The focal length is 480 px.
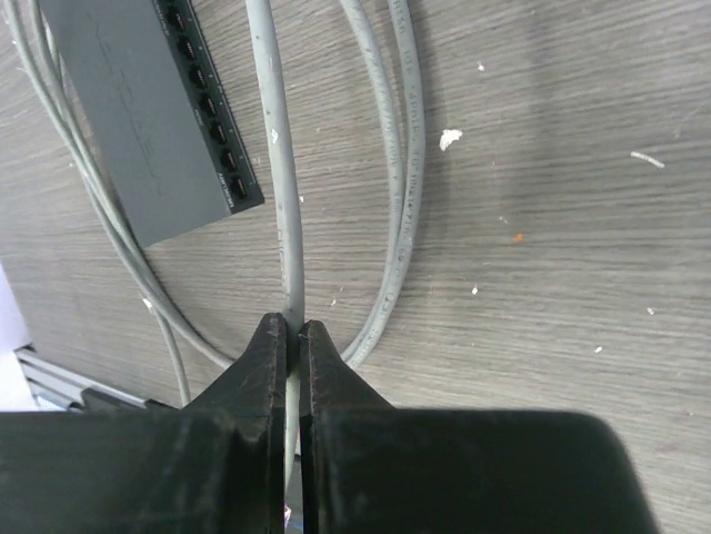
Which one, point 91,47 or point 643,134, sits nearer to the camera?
point 643,134

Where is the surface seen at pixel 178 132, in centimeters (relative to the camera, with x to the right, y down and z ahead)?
(-9.1, -6.8, 23.8)

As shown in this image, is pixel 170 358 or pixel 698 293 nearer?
pixel 698 293

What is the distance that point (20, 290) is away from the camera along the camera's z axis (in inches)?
20.97

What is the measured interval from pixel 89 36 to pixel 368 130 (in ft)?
0.58

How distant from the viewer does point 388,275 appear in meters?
0.22

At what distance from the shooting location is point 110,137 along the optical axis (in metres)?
0.27

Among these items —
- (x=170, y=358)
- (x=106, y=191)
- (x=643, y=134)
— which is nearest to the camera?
(x=643, y=134)

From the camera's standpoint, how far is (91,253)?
1.288 feet

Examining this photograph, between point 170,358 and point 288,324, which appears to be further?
point 170,358

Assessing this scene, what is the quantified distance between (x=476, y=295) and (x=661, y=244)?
0.219 ft

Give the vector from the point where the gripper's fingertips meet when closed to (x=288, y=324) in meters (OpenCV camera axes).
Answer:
(0.000, -0.004, -0.016)

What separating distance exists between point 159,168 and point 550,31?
7.76 inches

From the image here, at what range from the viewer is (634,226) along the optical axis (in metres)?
0.17

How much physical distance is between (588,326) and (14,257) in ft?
1.87

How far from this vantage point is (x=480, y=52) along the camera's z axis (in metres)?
0.17

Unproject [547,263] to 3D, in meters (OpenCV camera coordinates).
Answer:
(0.070, -0.001, 0.185)

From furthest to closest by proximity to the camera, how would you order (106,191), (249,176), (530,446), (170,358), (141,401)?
(141,401) > (170,358) > (106,191) > (249,176) > (530,446)

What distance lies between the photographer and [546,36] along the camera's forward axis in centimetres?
16.1

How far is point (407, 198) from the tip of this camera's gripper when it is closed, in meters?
0.08

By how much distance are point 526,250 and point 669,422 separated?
78 millimetres

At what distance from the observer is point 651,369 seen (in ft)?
0.58

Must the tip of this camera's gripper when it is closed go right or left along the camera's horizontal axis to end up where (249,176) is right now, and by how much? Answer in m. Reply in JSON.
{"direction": "left", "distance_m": 0.038}

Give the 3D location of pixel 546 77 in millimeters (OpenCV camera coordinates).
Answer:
(62, -62, 165)

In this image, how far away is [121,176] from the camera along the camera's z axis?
0.28 m

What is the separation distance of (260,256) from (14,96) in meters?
0.29

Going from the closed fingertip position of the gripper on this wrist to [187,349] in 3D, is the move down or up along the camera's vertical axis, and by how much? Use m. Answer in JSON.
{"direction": "down", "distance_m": 0.042}
